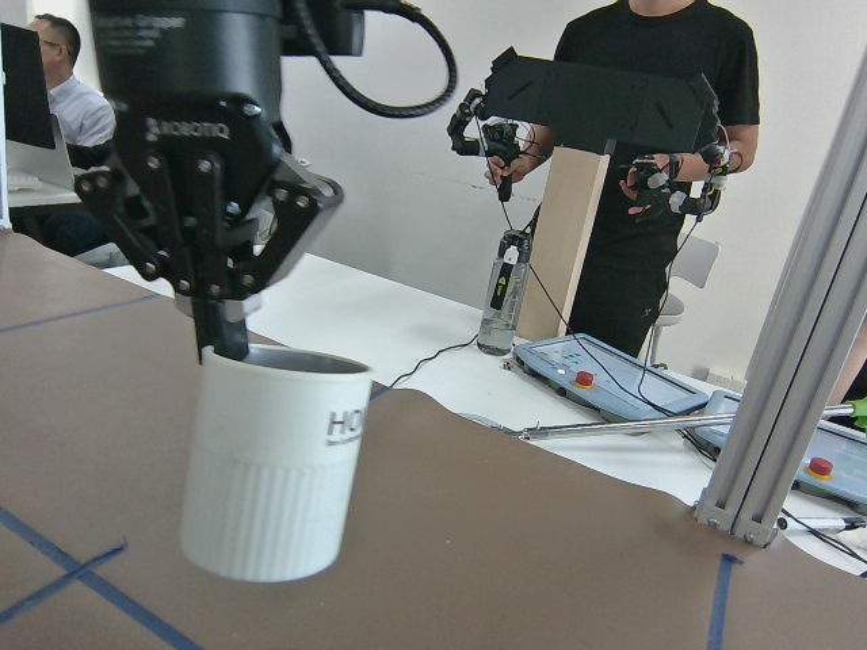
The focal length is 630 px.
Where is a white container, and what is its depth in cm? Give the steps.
Position in the image: (281, 412)
Edge pixels: (191, 454), (352, 474)
Apparent size = √((352 − 191)² + (474 − 454)²) = 162 px
Actual size ≈ 7.6 cm
Distance from the camera = focal length × actual size ÷ apparent size = 630 × 7.6 ÷ 162 = 29.6 cm
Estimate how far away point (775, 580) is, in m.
0.55
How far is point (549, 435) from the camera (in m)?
0.92
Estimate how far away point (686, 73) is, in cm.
146.4
